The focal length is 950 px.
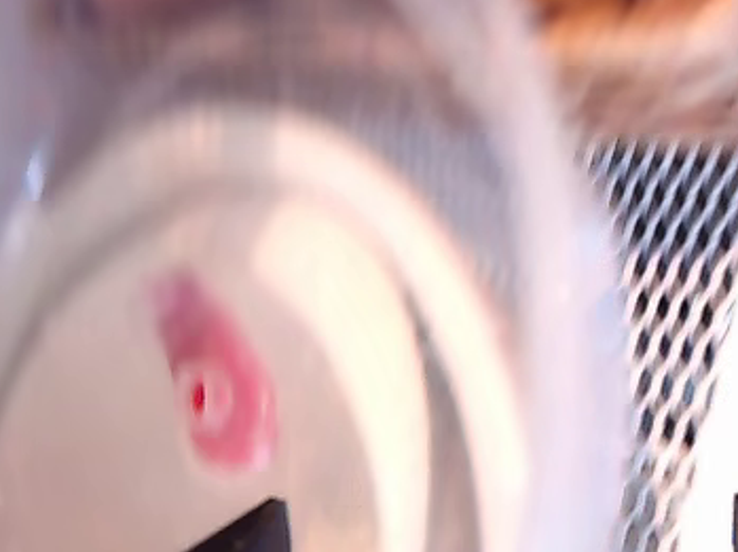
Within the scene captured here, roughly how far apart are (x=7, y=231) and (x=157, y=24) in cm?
9.7

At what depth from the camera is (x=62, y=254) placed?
34.6cm

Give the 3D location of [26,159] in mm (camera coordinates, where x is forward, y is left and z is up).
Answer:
(414, 138, 47)

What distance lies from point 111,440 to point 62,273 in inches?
2.42

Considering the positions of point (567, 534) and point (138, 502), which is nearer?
point (567, 534)

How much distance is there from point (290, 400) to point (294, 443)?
0.012m

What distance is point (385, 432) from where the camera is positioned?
0.224 meters

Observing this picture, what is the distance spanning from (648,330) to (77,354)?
7.66 inches

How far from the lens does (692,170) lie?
308 mm

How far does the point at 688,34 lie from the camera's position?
7.72 inches

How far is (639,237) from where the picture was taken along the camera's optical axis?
319 mm

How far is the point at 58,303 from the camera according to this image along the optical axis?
34.8 centimetres

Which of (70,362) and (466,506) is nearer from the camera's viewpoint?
(466,506)

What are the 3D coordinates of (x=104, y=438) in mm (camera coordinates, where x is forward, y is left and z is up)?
(331, 87, -55)

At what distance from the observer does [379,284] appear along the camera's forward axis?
0.237 m

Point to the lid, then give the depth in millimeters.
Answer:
[206,324], 302 millimeters

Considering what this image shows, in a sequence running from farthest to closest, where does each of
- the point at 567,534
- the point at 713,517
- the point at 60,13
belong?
the point at 60,13 > the point at 713,517 > the point at 567,534

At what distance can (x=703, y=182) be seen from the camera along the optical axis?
0.304 m
